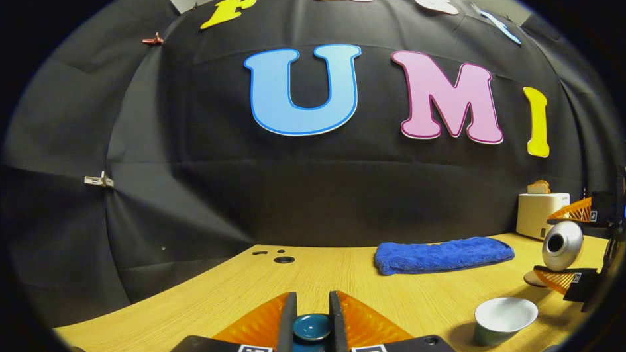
**Question:** Along the viewing direction, how far away is the spot at pixel (x=259, y=206)? No need to be exact.
**Answer:** 23 in

**Question:** Relative to the camera, is the spot at pixel (x=458, y=171) nearer than the spot at pixel (x=281, y=272)?
**Answer:** Nope

**Question:** What is the distance between the camera and the spot at pixel (x=415, y=74)? No need to be exact.
**Answer:** 20 in

**Question:** I'd like to know how much farther the spot at pixel (x=159, y=246) is than the spot at pixel (x=444, y=294) from where the camera is. No need to be exact.
**Answer:** 10 in

**Question:** the depth at the spot at pixel (x=374, y=104)? No need to be exact.
**Answer:** 21 in

